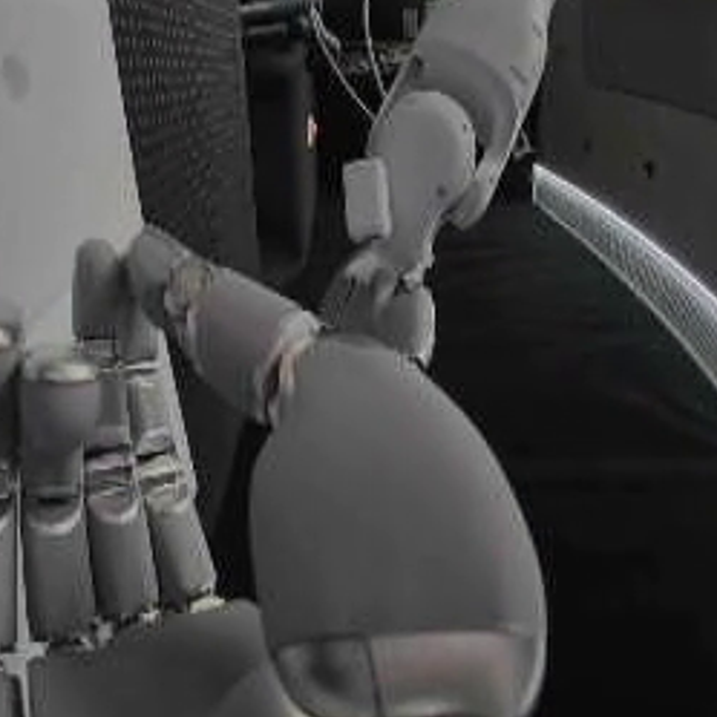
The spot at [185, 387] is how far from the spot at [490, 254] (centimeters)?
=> Approx. 172.5 cm.
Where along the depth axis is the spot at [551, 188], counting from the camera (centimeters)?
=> Approx. 236.6 cm.
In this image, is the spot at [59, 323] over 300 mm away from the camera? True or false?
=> False.
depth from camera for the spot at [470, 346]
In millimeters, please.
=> Approx. 1251 mm.
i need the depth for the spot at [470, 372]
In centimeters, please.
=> Approx. 115.6 cm.
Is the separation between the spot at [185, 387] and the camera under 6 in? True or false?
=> False.
